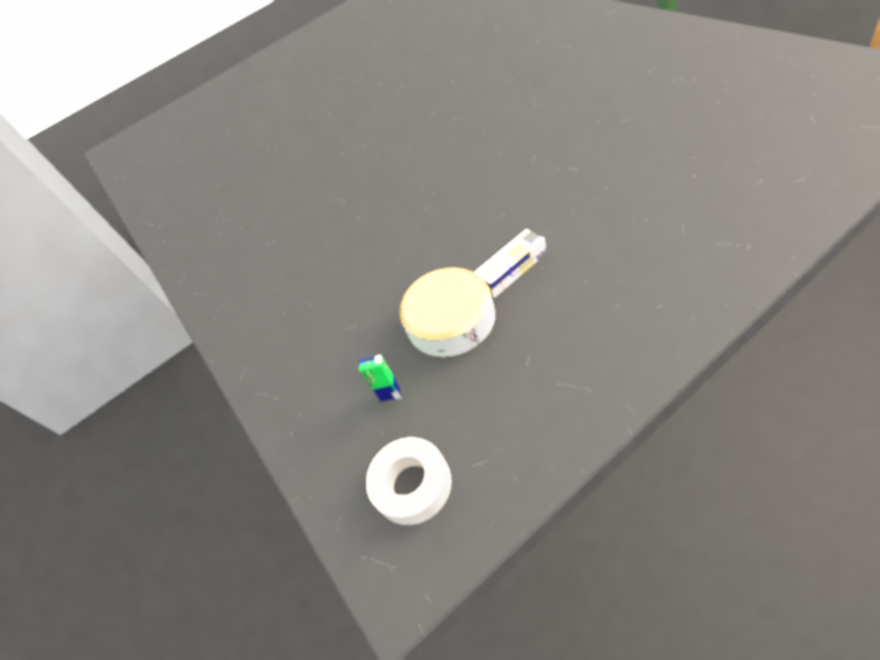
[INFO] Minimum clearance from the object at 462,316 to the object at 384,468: 9 cm
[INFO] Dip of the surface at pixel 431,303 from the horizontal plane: 0 deg
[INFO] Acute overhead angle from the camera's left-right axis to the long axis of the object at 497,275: 40 deg
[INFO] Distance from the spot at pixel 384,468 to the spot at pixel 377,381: 7 cm
